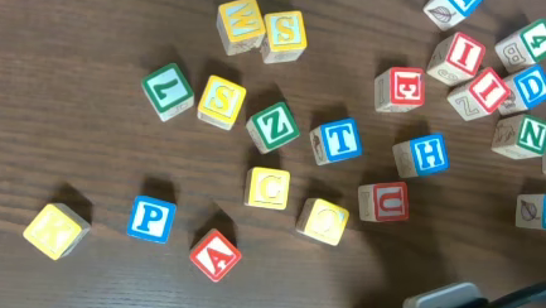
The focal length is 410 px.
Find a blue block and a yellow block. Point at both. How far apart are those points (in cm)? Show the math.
Blue block: at (151, 213), depth ~ 30.7 cm
Yellow block: at (269, 181), depth ~ 31.9 cm
Offset across the image ~ 9.2 cm
Depth offset = 31.9 - 30.7 = 1.2 cm
Total distance = sqrt(offset across the image**2 + depth offset**2) = sqrt(9.2**2 + 1.2**2) = 9.3 cm
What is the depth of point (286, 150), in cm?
35.3
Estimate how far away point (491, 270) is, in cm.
38.0
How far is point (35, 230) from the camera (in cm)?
29.5
